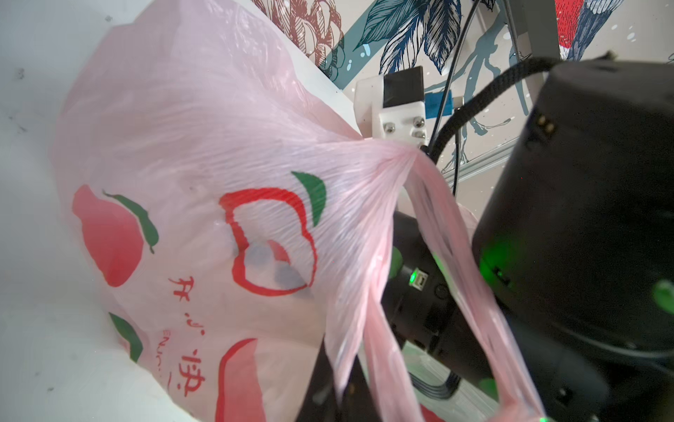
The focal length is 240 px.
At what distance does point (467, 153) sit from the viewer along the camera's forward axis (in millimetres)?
874

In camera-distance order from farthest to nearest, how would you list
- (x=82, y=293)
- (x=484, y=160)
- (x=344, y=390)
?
(x=484, y=160) > (x=82, y=293) > (x=344, y=390)

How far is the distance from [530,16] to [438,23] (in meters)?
0.20

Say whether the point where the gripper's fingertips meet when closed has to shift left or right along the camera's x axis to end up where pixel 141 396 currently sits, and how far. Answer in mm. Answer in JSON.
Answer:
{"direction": "left", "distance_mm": 133}

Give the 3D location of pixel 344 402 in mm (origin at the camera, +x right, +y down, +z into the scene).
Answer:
(2, 48, 61)

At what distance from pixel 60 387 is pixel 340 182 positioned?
204 millimetres

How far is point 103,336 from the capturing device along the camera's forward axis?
0.16m

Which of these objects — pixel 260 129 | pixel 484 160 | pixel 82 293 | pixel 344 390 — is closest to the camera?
pixel 344 390

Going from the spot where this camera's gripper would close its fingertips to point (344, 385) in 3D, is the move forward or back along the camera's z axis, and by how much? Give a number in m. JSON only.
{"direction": "back", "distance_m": 0.029}

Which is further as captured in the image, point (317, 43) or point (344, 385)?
point (317, 43)

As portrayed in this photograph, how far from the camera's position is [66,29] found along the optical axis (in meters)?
0.20

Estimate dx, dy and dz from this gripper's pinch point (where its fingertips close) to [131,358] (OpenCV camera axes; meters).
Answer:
(-0.141, 0.048, 0.070)

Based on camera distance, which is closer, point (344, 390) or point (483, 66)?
point (344, 390)

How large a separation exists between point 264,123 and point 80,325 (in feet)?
0.60

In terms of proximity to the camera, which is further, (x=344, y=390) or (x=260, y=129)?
(x=260, y=129)

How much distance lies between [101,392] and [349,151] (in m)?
0.21

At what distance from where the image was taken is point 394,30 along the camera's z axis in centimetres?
54.0

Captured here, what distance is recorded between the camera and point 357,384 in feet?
0.21

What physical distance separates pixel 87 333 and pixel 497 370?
0.763ft

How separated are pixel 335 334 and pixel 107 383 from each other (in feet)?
0.59

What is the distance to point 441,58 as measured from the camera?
1.965 ft

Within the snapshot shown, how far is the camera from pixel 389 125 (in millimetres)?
153

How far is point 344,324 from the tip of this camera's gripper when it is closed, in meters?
0.02

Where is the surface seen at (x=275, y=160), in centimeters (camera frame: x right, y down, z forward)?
(-2.3, -1.6, 8.9)

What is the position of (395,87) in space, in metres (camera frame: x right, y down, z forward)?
(0.038, -0.070, 0.150)

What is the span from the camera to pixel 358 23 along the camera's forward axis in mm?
521

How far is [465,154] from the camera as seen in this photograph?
0.87 metres
